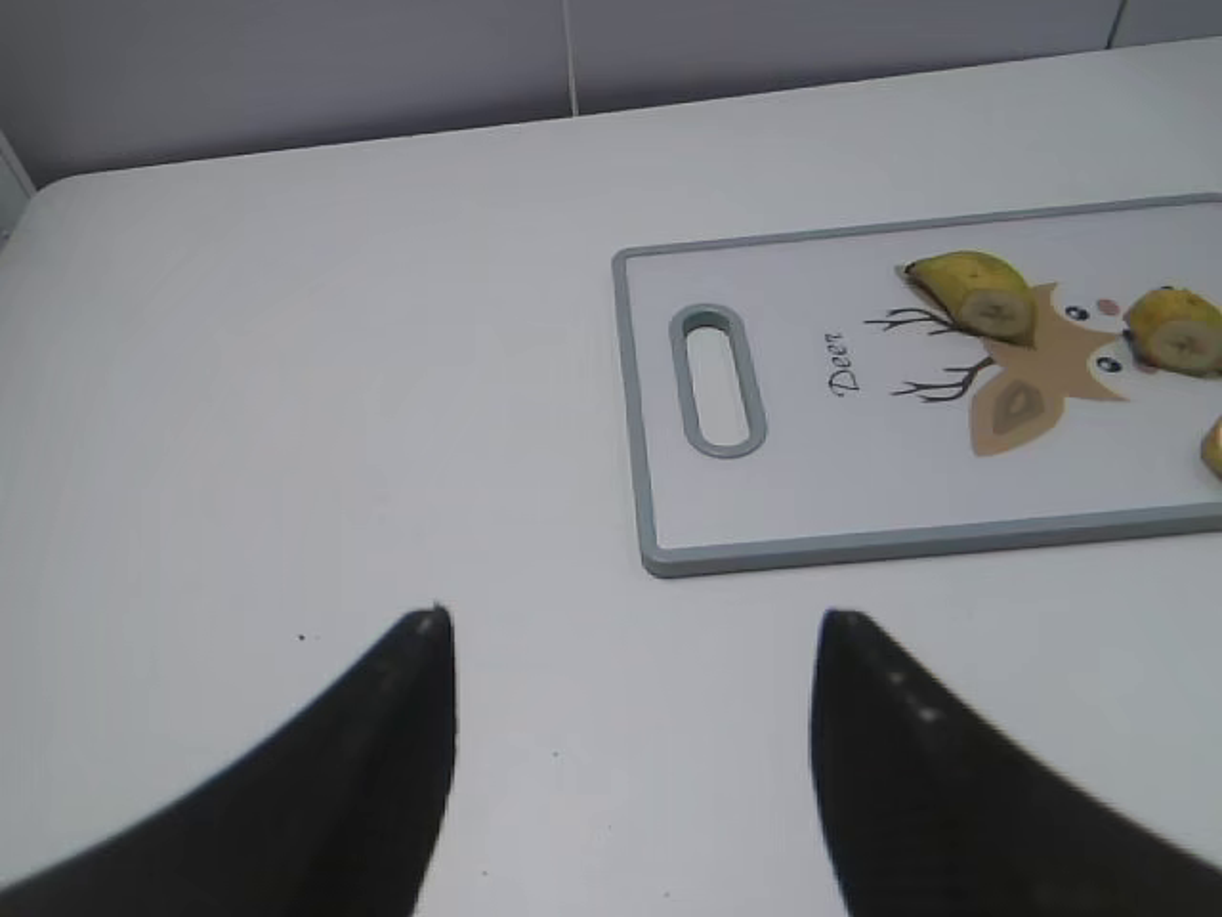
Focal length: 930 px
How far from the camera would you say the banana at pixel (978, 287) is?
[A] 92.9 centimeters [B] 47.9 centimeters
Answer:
B
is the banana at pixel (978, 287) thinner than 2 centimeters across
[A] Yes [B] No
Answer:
B
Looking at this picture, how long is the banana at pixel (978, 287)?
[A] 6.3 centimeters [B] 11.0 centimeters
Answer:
A
